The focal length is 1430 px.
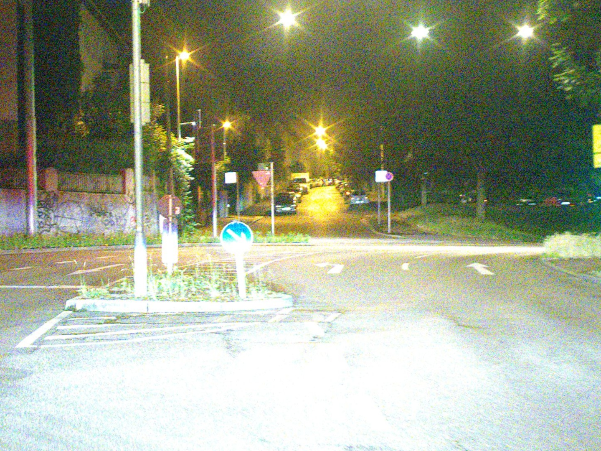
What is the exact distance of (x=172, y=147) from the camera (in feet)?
196

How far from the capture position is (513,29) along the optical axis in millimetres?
72498

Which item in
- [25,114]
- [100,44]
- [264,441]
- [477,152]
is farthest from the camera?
[477,152]

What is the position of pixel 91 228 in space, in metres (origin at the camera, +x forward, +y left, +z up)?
(49.88, 7.30, -0.11)

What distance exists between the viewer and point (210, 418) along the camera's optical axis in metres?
9.70

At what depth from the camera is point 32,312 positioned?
18422 millimetres

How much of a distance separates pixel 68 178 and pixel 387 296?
29.6 meters

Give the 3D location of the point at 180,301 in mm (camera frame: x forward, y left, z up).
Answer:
(18436, 1547, -974)

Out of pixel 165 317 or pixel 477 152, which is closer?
pixel 165 317

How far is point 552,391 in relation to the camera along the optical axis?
1117 centimetres

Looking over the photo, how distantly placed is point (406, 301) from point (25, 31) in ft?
115

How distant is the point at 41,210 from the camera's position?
47775 millimetres

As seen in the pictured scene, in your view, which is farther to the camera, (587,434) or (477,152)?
(477,152)

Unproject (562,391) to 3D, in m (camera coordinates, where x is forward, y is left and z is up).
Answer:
(11.20, -2.05, -1.28)

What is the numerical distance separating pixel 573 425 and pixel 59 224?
133 feet

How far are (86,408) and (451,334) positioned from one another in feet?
19.1

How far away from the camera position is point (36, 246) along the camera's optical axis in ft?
130

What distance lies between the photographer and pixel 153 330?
15.9m

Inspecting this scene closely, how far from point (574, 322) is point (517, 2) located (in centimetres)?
5785

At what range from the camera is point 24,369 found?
12277 millimetres

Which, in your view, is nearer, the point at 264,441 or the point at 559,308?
the point at 264,441

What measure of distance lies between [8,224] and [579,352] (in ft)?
116

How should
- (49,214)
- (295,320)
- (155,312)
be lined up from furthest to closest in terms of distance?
(49,214) > (155,312) > (295,320)
